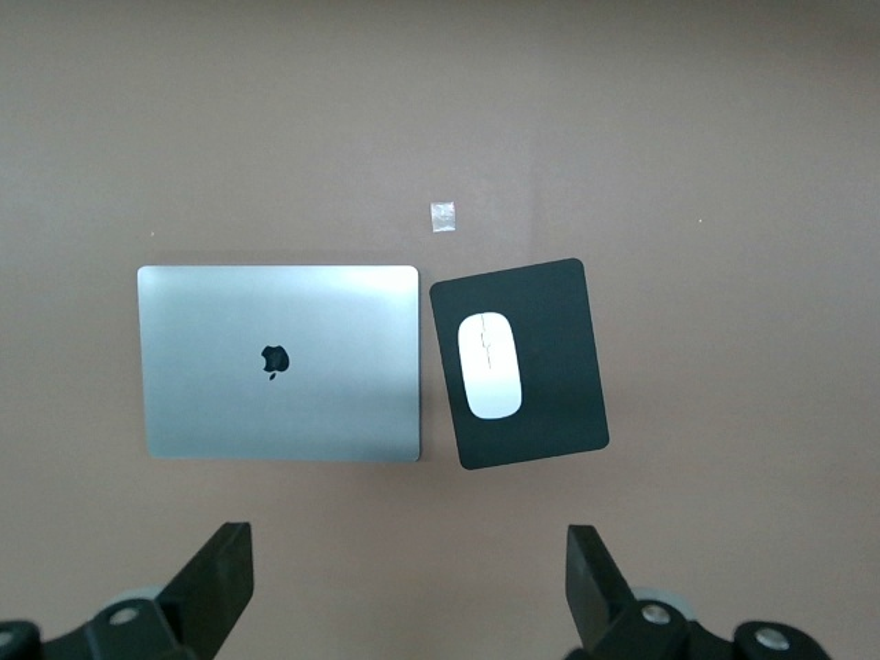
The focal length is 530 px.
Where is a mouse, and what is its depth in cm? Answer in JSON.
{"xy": [487, 347], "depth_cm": 56.4}
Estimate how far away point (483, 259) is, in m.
0.555
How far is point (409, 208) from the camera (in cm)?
55.2
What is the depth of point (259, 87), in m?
0.545
